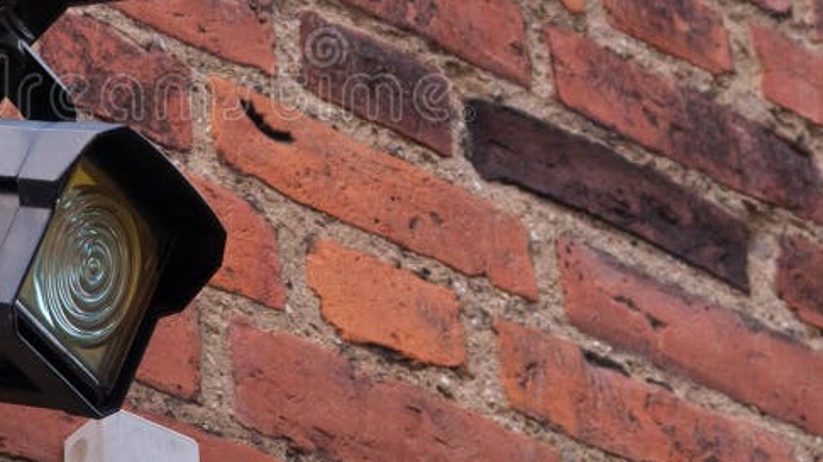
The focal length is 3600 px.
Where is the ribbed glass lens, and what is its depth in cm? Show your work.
Position in the image: (92, 273)
Edge pixels: (90, 374), (93, 165)
Apparent span = √((93 − 90)² + (374 − 165)²) = 209 px
Actual span ≈ 10.4 cm
Depth = focal length × actual span / apparent span = 3600 × 10.4 / 209 = 179.1 cm
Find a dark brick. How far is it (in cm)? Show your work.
Position in the image: (605, 188)
Edge pixels: (466, 121), (744, 256)
Apparent span = √((744 − 466)² + (256 − 121)²) = 309 px
Actual span ≈ 20.6 cm
Depth = focal length × actual span / apparent span = 3600 × 20.6 / 309 = 240.0 cm
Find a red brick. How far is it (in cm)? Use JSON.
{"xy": [400, 435], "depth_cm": 219.5}
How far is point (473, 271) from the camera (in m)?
2.296
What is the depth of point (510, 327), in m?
2.291
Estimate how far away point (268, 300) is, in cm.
219.2
